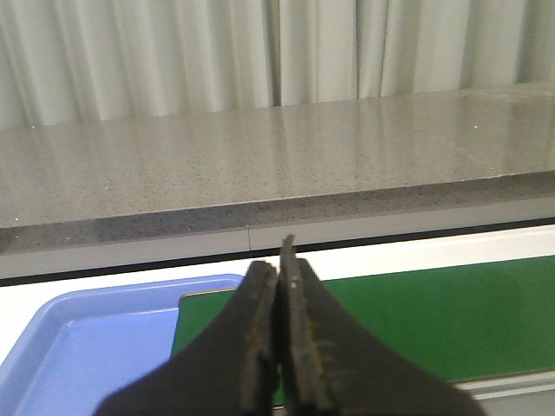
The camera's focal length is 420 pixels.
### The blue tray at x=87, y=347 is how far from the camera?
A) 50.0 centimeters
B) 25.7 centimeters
A

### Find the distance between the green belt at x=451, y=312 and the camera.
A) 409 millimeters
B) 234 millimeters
A

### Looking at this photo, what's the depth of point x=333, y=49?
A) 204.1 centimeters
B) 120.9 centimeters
B

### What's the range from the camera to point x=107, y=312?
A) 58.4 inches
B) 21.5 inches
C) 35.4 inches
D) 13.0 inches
B

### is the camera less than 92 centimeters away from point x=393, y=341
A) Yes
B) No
A

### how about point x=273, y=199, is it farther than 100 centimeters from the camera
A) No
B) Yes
A

